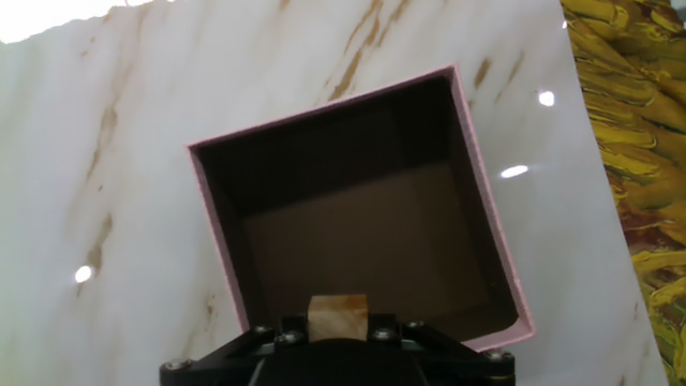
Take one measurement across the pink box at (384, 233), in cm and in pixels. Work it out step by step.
Actual size ~ 14.3 cm
Edge pixels: (228, 280), (492, 201)
Apparent size = sqrt((492 - 228)**2 + (280 - 201)**2) = 276 px
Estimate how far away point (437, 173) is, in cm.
31.5
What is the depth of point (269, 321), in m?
0.313
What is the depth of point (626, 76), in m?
0.307
